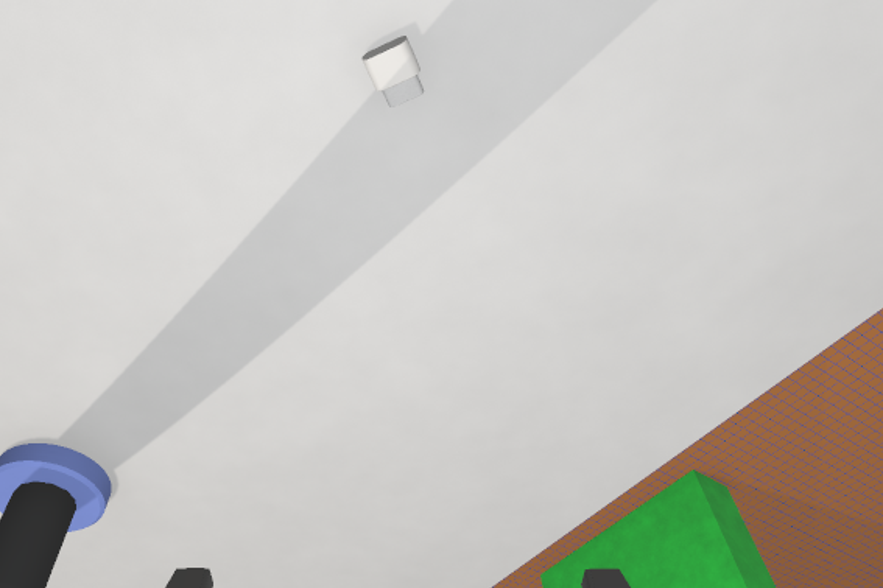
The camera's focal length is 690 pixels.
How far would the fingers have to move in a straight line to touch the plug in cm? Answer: 27.8 centimetres.
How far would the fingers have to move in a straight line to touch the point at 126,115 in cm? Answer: 32.1 centimetres.
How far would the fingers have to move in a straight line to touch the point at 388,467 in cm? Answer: 43.9 centimetres.
